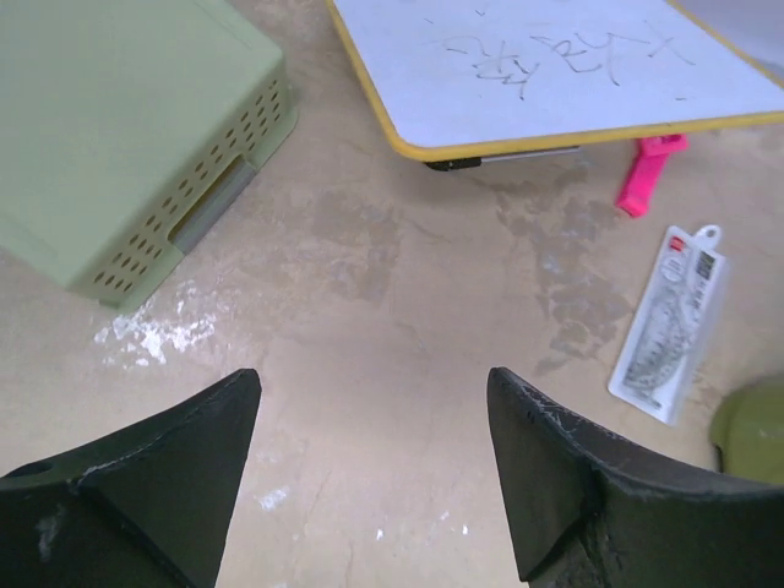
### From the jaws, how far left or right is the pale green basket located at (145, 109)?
Seen from the wrist camera, the pale green basket located at (145, 109) is offset from the fingertips by 13.5 centimeters to the left.

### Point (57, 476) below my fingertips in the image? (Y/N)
Y.

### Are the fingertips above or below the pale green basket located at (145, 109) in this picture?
The fingertips appear below the pale green basket located at (145, 109) in the picture.

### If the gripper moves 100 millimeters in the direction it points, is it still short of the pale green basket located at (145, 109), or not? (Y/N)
Y.

